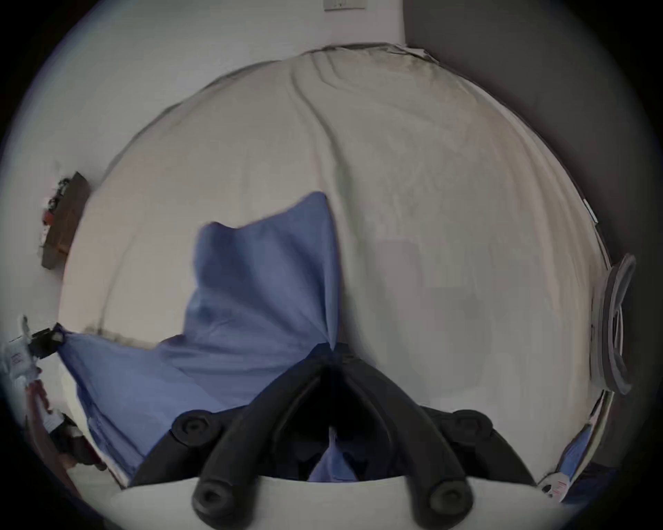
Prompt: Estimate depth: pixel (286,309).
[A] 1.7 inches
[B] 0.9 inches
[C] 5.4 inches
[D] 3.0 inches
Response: [C]

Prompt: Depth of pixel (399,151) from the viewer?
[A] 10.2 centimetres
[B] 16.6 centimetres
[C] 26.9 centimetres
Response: [B]

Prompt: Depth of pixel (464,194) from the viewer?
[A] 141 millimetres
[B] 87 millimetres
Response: [A]

